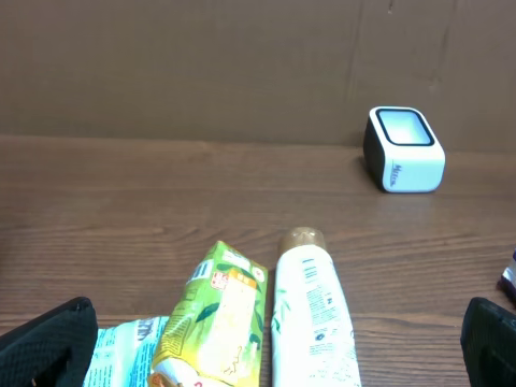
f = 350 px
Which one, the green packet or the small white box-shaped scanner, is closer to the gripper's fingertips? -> green packet
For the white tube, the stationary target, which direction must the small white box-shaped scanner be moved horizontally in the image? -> left
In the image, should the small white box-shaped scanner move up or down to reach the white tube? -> down
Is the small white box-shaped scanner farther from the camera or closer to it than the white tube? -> farther
